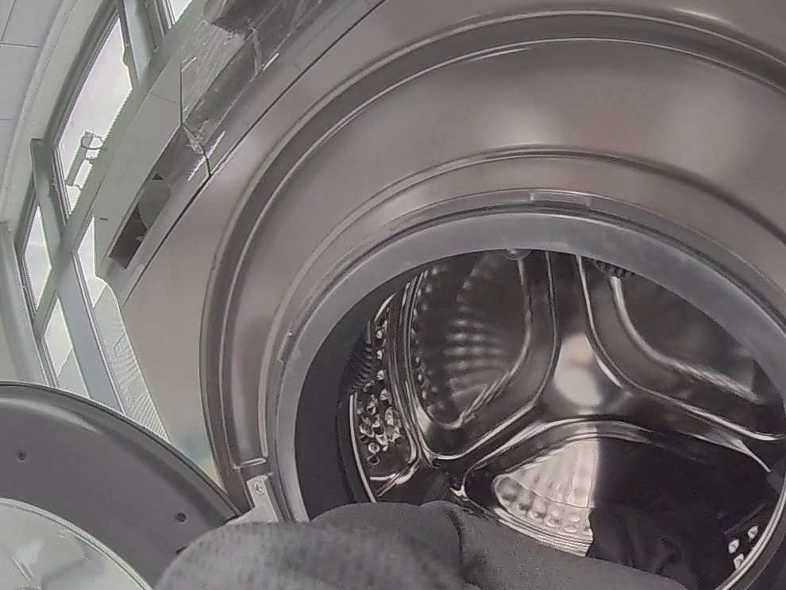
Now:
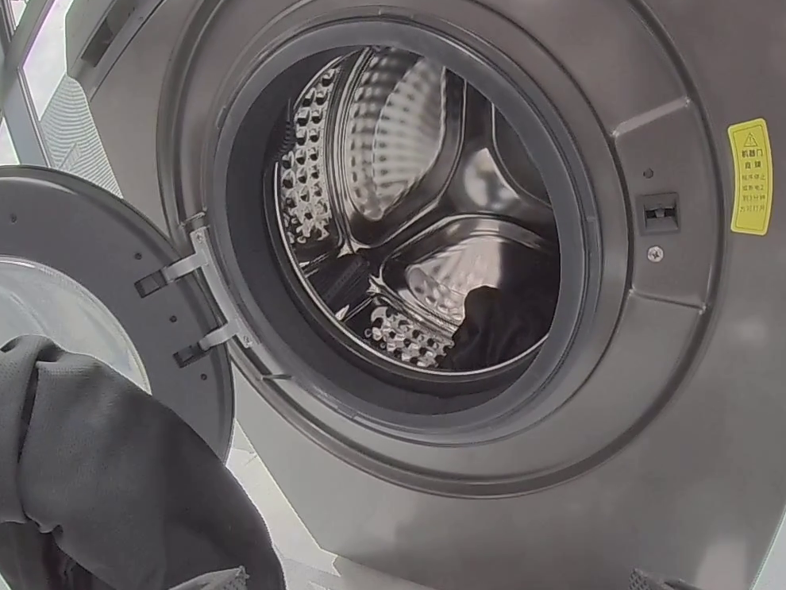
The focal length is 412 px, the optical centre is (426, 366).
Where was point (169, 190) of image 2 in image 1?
[219, 425]
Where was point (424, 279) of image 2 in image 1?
[518, 490]
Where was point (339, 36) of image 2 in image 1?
[462, 236]
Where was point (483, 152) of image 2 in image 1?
[579, 337]
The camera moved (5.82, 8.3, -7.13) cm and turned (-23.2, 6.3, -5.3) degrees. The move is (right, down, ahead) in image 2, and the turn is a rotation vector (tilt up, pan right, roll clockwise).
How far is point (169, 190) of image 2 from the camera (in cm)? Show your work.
Same point in image 1: (219, 425)
Lens distortion: too large to triangulate
Estimated depth ≈ 34.1 cm
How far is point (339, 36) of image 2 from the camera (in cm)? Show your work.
Same point in image 1: (462, 236)
Lens distortion: too large to triangulate
Estimated depth ≈ 20.1 cm
